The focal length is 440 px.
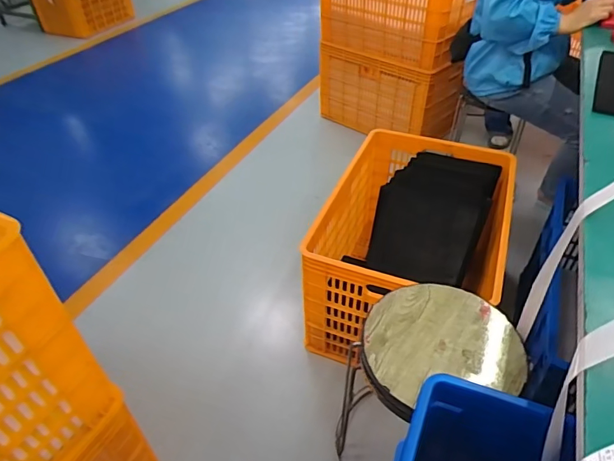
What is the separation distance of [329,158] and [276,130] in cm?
31.4

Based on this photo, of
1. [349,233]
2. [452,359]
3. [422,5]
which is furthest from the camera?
[422,5]

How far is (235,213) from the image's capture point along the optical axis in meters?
2.018

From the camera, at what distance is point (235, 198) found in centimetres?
201.8

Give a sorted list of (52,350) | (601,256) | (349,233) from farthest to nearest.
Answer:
1. (349,233)
2. (52,350)
3. (601,256)

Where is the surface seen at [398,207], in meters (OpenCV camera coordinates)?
(0.253, -0.065, 1.213)

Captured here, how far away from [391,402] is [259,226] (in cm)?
146.9

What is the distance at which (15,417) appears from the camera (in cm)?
62.1

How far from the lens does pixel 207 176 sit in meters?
1.943

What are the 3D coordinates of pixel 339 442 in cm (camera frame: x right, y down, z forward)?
(7.9, 50.9, 104.9)

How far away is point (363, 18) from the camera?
180.8 cm

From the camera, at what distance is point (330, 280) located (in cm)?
106.9

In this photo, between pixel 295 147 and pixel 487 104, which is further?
pixel 295 147

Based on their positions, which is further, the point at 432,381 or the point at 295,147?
the point at 295,147

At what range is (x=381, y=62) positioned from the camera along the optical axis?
72.82 inches

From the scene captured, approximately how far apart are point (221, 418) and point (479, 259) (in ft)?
3.235

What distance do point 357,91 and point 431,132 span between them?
1.273ft

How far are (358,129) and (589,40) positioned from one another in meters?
1.101

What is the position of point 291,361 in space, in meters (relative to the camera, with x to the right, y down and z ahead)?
(-0.056, 0.473, 1.580)

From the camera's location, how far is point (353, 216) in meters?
1.405

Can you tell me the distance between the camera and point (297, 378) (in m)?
1.596

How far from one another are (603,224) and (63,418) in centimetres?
85.0

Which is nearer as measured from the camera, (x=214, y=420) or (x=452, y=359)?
(x=452, y=359)
